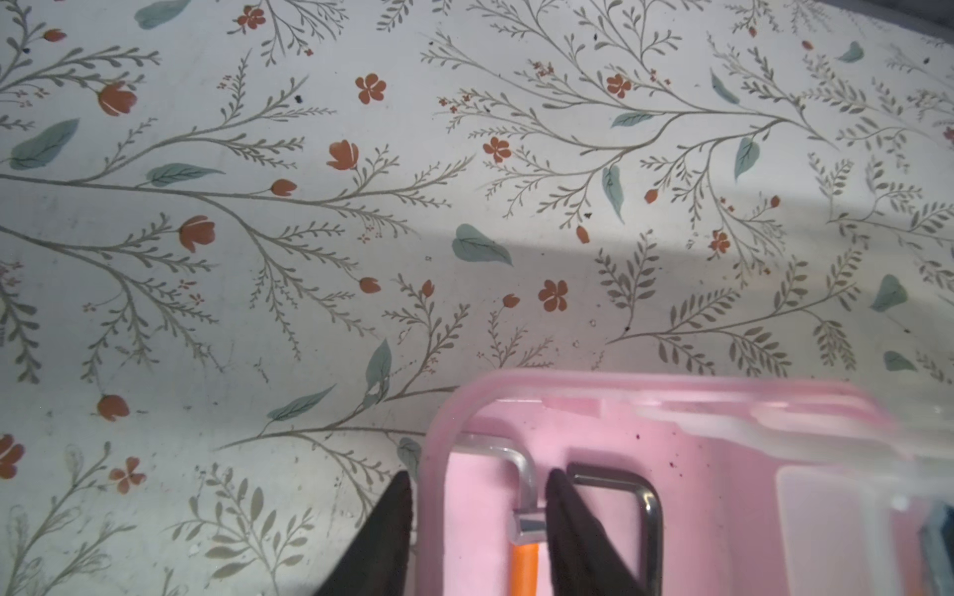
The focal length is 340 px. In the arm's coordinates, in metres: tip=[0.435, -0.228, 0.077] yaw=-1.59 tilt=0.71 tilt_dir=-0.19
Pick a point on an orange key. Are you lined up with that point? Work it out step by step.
Orange key: pixel (525, 560)
Spot straight below the gripper: (456, 455)
Offset right in the image ≈ 0.029 m
Offset up in the image ≈ -0.038 m
Image right, in the arm's axes = (cos(yaw), sin(yaw)) = (cos(-1.59), sin(-1.59)) = (-0.019, -1.000)
Image up, in the arm's axes = (-sin(yaw), cos(yaw)) = (1.000, -0.019)
Move = offset right × image right + offset up × image up = 0.029 × (-0.019, -1.000) + (-0.038) × (1.000, -0.019) = (-0.039, -0.028) m
Goal = tip + move = (0.435, -0.228) + (-0.039, -0.028) = (0.396, -0.256) m
Distance to move = √((-0.039)² + (-0.028)²) = 0.048 m
Lined up (within 0.02 m)? 0.048 ≥ 0.02, so no
